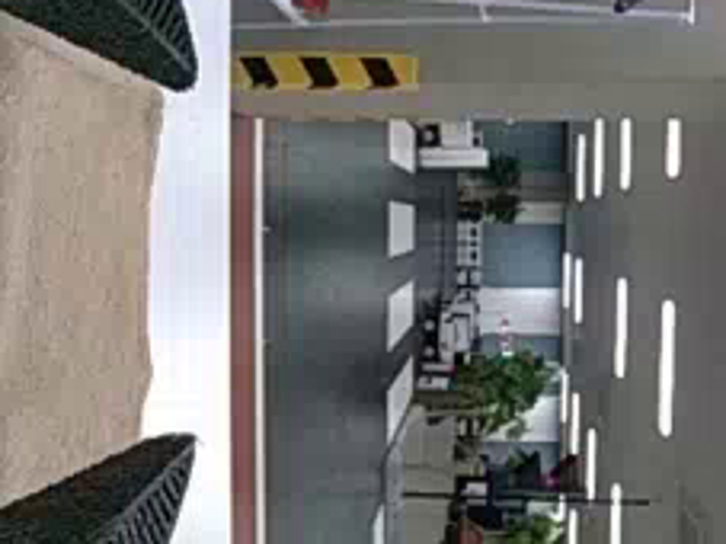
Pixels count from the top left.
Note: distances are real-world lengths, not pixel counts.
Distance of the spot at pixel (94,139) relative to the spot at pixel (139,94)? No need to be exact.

2 in.

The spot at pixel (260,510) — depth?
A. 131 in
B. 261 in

A. 131 in

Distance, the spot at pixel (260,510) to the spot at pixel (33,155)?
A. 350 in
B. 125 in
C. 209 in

B. 125 in

